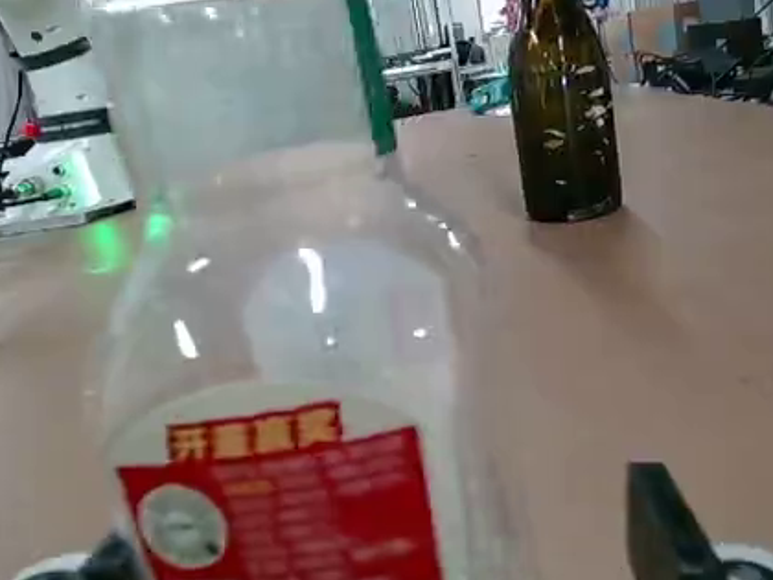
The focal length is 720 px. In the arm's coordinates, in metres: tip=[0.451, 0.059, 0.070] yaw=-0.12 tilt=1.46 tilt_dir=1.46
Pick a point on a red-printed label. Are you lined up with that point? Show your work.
Red-printed label: pixel (284, 525)
Spot straight below the gripper: below the picture
Offset right in the picture: about -0.007 m
Offset up in the picture: about -0.065 m (measured parallel to the ground, though from here the point appears above the landing spot)
Picture right, in the arm's axes = (cos(yaw), sin(yaw)) = (cos(-0.12), sin(-0.12)) = (0.993, -0.120)
Picture up, in the arm's axes = (-sin(yaw), cos(yaw)) = (0.120, 0.993)
Move = offset right * picture right + offset up * picture up = -0.007 * (0.993, -0.120) + (-0.065) * (0.120, 0.993) = (-0.015, -0.064) m
Goal = tip + move = (0.451, 0.059) + (-0.015, -0.064) = (0.436, -0.005) m
Length of the move = sqrt((-0.015)^2 + (-0.064)^2) = 0.066 m
Lined up (within 0.02 m)? 0.066 >= 0.02, so no
